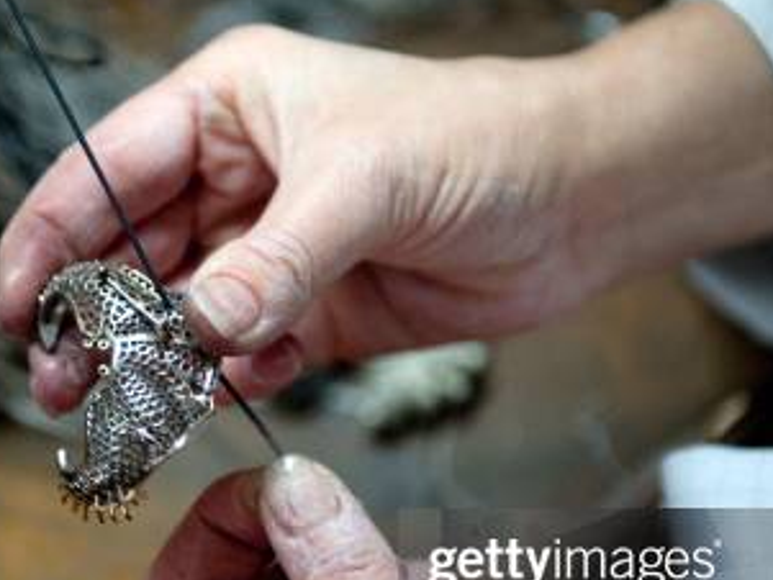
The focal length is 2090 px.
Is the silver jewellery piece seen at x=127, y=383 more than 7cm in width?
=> No.
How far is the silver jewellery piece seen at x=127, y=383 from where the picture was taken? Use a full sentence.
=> In camera coordinates, the silver jewellery piece seen at x=127, y=383 has a depth of 478mm.
